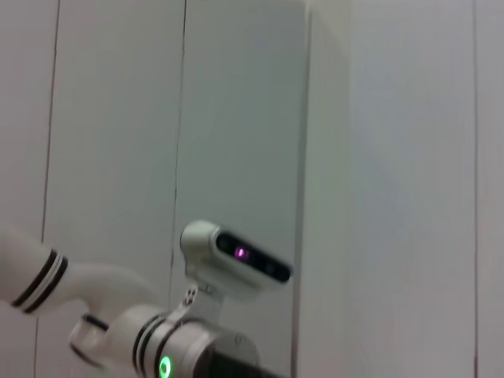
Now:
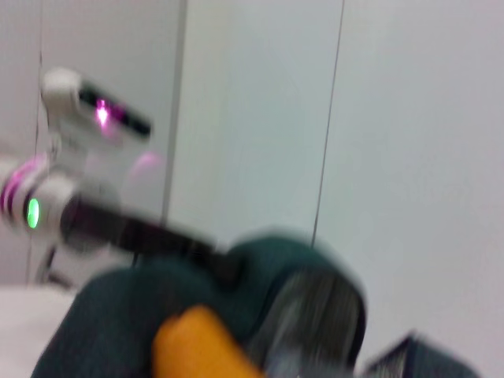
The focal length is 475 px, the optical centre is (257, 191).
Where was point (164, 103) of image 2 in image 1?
[290, 220]
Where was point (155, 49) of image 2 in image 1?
[279, 168]
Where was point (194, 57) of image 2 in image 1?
[317, 173]
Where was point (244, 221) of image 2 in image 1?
[388, 359]
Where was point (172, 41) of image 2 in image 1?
[295, 159]
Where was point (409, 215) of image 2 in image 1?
out of view
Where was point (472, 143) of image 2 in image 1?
out of view
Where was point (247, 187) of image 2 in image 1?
[388, 318]
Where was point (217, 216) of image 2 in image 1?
[356, 349]
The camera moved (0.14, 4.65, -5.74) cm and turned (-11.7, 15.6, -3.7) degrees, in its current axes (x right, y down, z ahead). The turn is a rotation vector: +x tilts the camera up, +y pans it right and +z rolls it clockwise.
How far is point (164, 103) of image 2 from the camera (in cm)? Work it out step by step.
Same point in image 1: (290, 220)
Lens distortion: small
Without the rotation = (290, 220) rotated by (11.7, -15.6, 3.7) degrees = (160, 119)
Parallax in y = 119 − 103 = 16 px
Pixels from centre = 119 − 191 = -72 px
Depth = (focal length × move down − pixels from centre × move ahead) ÷ parallax = (475 × 4.65 − (-72) × (-5.74)) ÷ 16 = (2208.75 − 413.28) ÷ 16 = 1795.47 ÷ 16 = 112.2 cm
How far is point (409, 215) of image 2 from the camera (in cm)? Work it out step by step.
Same point in image 1: out of view, so can't triangulate
Depth by eye ≈ 48.1 cm
